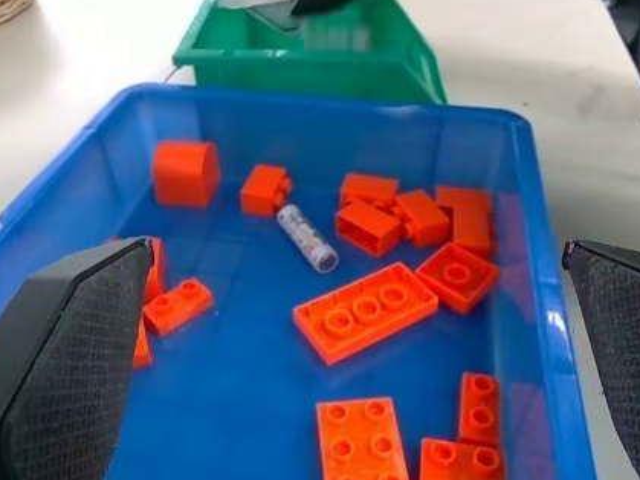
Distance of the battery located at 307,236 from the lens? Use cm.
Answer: 30.3 cm
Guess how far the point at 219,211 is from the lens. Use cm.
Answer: 33.8 cm
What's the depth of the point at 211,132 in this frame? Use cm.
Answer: 34.5 cm
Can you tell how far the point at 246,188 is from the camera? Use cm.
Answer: 33.3 cm
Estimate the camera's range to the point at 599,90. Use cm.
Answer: 48.1 cm
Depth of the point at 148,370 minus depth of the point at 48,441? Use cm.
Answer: 19.2 cm
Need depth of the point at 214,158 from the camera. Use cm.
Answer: 34.5 cm
